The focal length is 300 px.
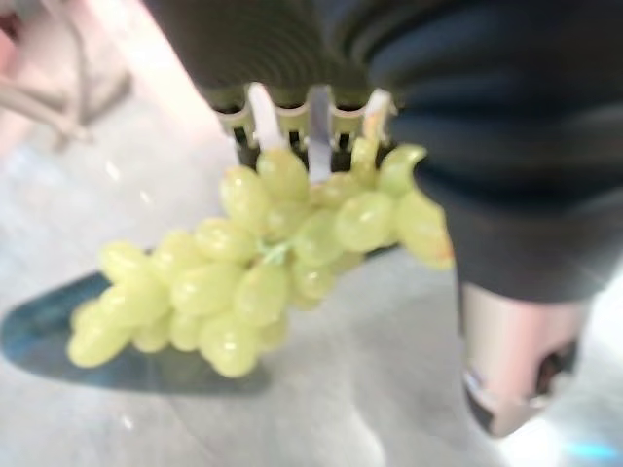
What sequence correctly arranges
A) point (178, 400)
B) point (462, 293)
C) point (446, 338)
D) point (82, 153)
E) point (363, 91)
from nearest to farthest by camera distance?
1. point (462, 293)
2. point (363, 91)
3. point (446, 338)
4. point (178, 400)
5. point (82, 153)

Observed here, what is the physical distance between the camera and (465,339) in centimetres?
7.3

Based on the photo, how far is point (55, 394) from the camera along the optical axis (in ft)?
0.709

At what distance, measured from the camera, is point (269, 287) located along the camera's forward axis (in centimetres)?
12.9

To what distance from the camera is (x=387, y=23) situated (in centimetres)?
4.8

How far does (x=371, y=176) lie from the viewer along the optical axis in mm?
142

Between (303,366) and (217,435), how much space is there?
63mm

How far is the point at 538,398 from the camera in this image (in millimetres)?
67

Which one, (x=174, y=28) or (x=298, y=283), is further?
(x=298, y=283)

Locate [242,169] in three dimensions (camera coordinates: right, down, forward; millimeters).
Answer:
(-33, -36, 135)

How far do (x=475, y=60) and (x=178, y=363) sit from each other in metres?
0.210

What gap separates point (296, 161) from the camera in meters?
0.139

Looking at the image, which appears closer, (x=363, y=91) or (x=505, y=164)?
(x=505, y=164)

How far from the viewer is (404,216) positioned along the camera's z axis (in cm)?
12.0

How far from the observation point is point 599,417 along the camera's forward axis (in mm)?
128

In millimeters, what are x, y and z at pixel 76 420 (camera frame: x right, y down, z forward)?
(-161, 114, 206)

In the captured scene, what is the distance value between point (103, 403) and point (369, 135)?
234 mm

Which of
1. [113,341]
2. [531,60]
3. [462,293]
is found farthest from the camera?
[113,341]

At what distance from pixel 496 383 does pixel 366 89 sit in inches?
3.58

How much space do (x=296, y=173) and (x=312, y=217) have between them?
0.024 meters

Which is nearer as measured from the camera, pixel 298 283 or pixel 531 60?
pixel 531 60

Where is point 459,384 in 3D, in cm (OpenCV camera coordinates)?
(6.9, 6.5, 14.8)

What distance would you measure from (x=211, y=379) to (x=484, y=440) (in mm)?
148
